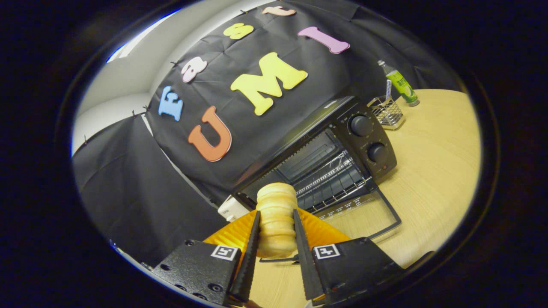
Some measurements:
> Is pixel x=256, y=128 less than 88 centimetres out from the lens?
yep
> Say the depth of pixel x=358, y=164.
20.9 centimetres
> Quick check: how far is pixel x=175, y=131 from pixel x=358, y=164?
106.4 centimetres
